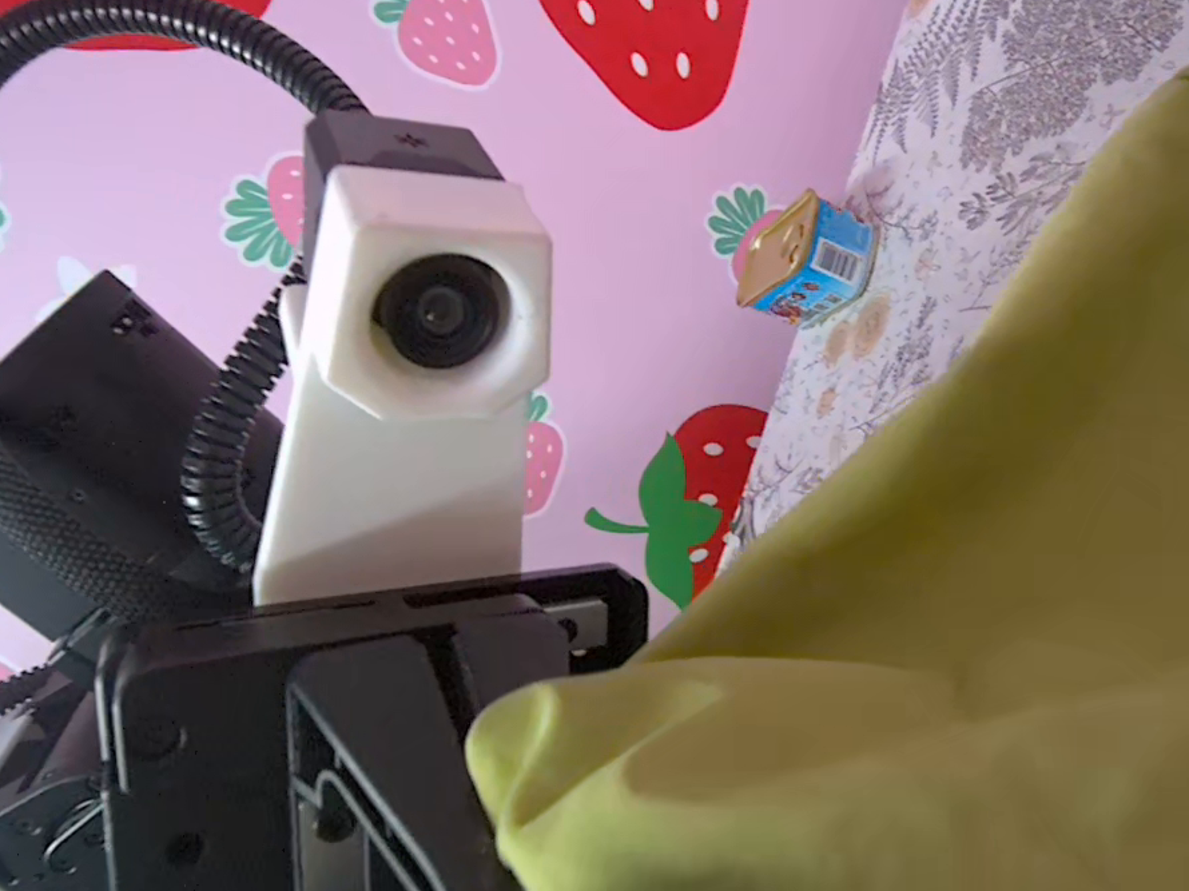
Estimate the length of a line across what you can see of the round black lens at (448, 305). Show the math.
Real span ≈ 2.0 cm
Edges: (394, 349), (494, 270)
Span in pixels = √((494 - 394)² + (349 - 270)²) = 127 px
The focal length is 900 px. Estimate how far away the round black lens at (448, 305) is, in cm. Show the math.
Depth = focal length × real span / span in pixels = 900 × 2.0 / 127 = 14.2 cm
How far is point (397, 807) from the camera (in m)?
0.126
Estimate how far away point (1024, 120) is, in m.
0.452
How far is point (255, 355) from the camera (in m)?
0.178
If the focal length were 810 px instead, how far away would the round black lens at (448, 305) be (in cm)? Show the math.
Depth = focal length × real span / span in pixels = 810 × 2.0 / 127 = 12.8 cm
